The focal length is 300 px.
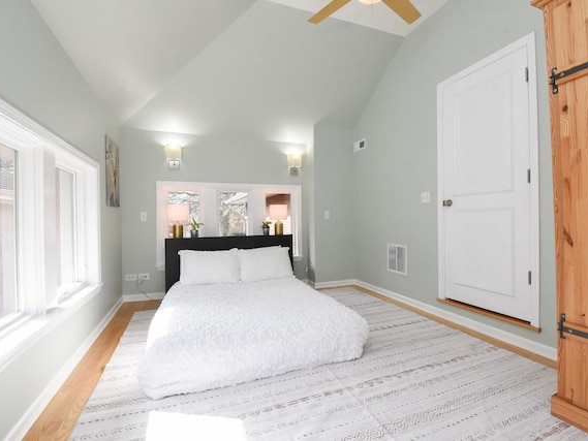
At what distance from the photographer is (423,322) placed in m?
3.01

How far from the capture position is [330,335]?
2174 millimetres

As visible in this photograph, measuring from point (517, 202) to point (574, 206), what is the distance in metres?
1.00

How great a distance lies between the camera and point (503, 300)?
2540mm

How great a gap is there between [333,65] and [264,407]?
3.61 m

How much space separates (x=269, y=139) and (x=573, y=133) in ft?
12.0

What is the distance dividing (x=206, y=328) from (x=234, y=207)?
2.69 metres

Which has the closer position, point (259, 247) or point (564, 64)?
point (564, 64)

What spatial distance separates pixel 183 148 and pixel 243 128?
2.87ft

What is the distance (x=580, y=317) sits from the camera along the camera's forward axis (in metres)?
1.48

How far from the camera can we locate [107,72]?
2.67 m

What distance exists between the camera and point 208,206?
14.3 ft

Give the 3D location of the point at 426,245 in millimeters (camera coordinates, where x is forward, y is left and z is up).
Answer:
(3363, -1512, -283)

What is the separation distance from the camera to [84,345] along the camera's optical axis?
2481 millimetres

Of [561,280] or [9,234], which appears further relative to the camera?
[9,234]

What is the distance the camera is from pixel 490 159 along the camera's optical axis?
2.61m

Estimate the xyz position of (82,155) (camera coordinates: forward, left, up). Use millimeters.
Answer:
(2481, 1714, 528)

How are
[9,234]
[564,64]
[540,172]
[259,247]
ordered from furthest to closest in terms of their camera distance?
[259,247] > [540,172] > [9,234] > [564,64]

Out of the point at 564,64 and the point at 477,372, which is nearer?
the point at 564,64

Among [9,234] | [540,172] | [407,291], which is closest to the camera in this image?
[9,234]

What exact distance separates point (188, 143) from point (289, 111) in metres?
1.49

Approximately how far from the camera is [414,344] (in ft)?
8.23

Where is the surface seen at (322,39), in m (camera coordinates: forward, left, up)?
(3.34, -0.33, 2.03)
